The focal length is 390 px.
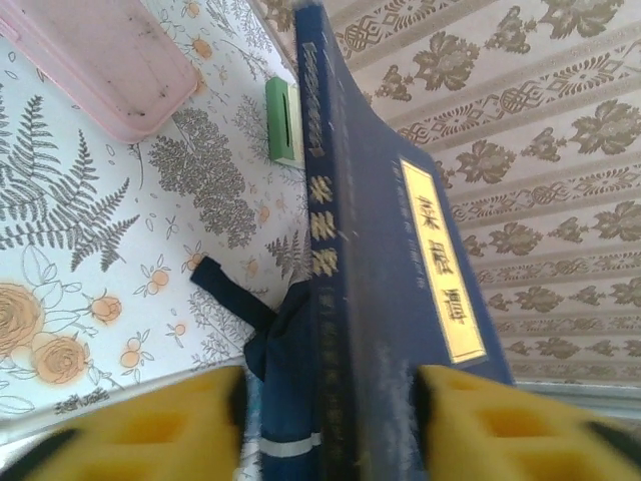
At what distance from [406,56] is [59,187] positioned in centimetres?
38.0

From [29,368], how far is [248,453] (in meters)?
0.185

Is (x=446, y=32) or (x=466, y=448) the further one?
(x=446, y=32)

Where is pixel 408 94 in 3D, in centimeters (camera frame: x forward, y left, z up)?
(48.2, -10.4, 18.1)

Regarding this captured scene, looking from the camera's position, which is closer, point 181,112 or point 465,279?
point 465,279

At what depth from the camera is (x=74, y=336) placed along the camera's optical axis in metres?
0.244

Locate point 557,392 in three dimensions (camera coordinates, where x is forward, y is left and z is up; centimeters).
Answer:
(78.3, -47.4, -30.6)

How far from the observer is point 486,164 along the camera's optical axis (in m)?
0.511

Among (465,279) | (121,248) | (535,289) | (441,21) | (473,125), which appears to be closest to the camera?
(465,279)

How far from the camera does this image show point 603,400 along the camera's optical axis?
0.738 m

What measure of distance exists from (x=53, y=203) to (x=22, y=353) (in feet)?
0.301

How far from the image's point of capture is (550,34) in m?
0.389

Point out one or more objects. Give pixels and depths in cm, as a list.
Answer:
- bag (285, 401): 31.7 cm
- pink box (110, 60): 26.0 cm

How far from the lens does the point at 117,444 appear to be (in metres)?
0.063

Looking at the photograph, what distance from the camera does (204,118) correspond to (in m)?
0.355

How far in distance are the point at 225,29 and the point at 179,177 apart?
17.9 cm

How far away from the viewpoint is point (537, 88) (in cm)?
42.7

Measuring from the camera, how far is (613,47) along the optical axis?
0.378 metres
